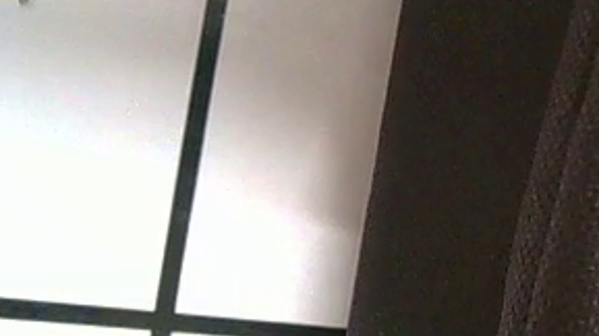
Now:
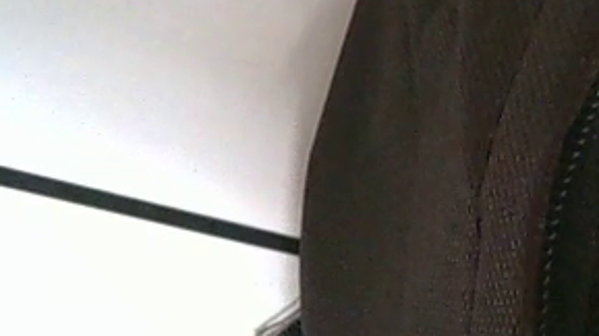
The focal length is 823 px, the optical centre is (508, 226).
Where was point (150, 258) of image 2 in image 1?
out of view
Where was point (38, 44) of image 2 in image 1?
out of view
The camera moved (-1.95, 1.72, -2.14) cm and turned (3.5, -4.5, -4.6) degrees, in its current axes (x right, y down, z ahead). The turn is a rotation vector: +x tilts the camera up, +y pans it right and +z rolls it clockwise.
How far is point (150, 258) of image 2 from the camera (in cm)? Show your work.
In image 1: out of view, so can't triangulate
Depth: about 17.3 cm
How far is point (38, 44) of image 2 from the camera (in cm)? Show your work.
In image 1: out of view, so can't triangulate
Depth: about 16.3 cm
